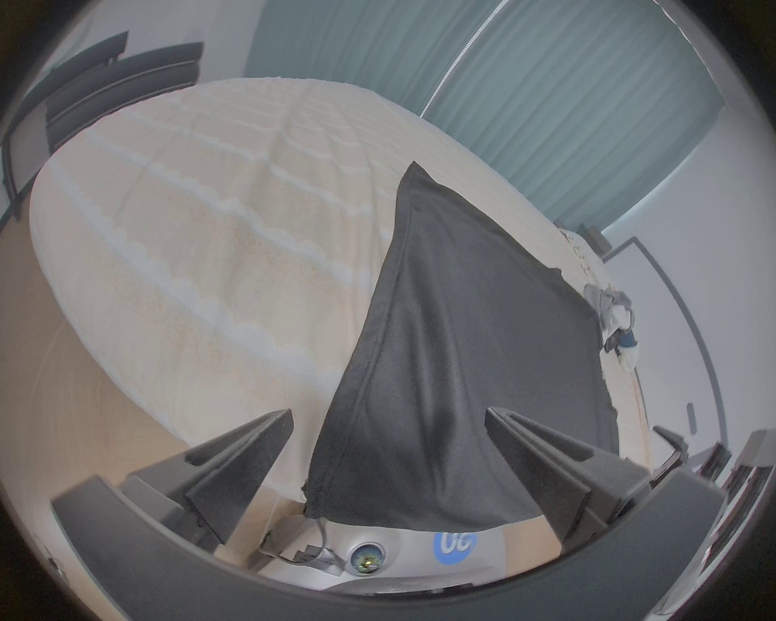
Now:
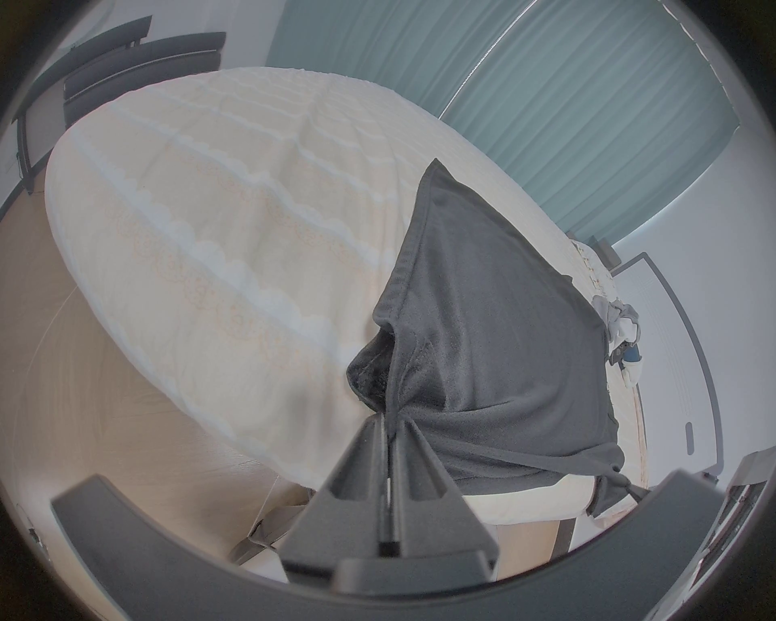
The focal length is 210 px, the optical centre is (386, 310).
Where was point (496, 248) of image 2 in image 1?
[480, 249]
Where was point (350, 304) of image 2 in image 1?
[324, 328]
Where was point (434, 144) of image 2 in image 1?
[413, 145]
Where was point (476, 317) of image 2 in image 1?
[458, 326]
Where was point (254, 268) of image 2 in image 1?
[229, 301]
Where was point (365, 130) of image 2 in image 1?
[340, 138]
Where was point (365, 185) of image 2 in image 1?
[339, 199]
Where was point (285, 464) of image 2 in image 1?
[274, 485]
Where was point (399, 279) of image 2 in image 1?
[374, 297]
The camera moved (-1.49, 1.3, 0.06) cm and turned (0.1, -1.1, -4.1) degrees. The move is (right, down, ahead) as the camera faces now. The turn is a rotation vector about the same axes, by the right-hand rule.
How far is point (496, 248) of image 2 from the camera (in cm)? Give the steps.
In image 1: (480, 249)
Lens distortion: too large to triangulate
Depth ≈ 27.7 cm
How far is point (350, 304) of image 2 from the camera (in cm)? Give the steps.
In image 1: (324, 328)
Lens distortion: small
Corrected for the turn = (324, 328) rotated by (-0.1, 1.1, 4.1) degrees = (327, 324)
Shift in x = 327 - 350 = -23 px
Pixels from centre = 327 - 386 = -59 px
Depth = (focal length · move right - pixels from centre · move ahead) / shift = (210 · (-1.49) - (-59) · 0.06) / (-23) = (-312.9 - (-3.54)) / (-23) = -309.36 / (-23) = 13.5 cm
